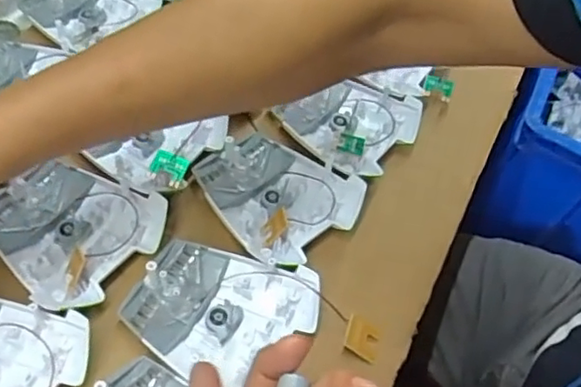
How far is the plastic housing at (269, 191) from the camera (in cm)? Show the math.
Endpoints: (199, 161), (352, 229)
Actual size ≈ 12.3 cm
Apparent size = √((352 − 199)² + (229 − 161)²) = 167 px
Focal length ≈ 610 px
Distance from the camera = focal length × actual size ÷ apparent size = 610 × 12.3 ÷ 167 = 44.9 cm
